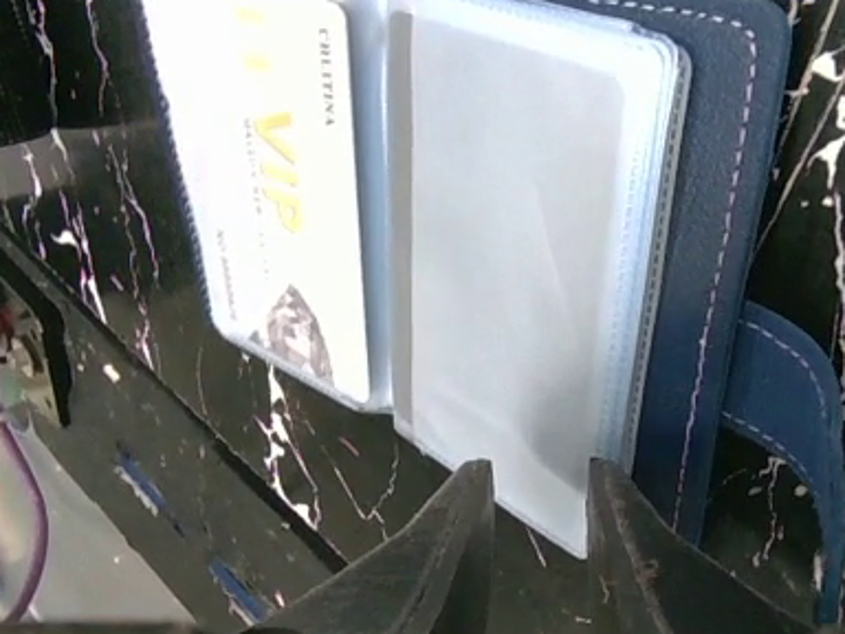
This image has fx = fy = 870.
Query: Lateral offset, tool tip to the white credit card at (249, 40), in inches?
Result: left 2.2in
Query: Would moving the gripper 5in in its pointing direction leave it still before the white credit card at (249, 40)?
Result: no
